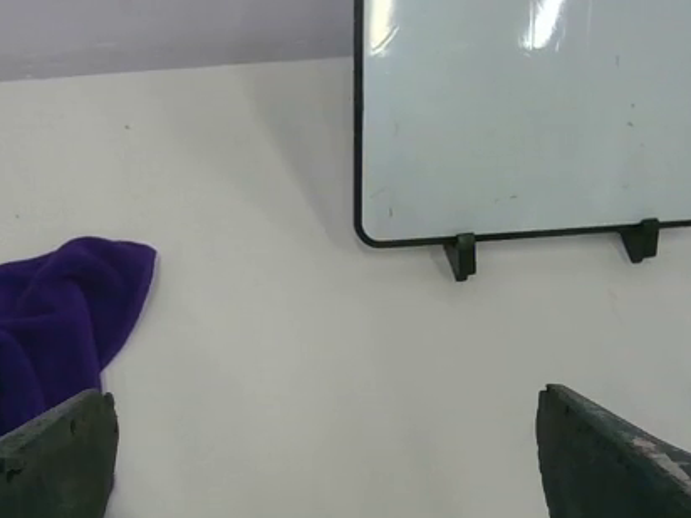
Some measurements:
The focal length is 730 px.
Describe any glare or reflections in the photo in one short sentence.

Bright light reflections show near the top of the glossy board.

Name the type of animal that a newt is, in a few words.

An amphibian

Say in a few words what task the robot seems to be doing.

Possibly wiping a whiteboard

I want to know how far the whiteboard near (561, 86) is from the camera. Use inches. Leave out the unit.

20.4

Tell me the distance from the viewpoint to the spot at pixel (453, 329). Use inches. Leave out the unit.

20.4

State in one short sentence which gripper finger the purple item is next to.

The purple item is next to the left gripper finger.

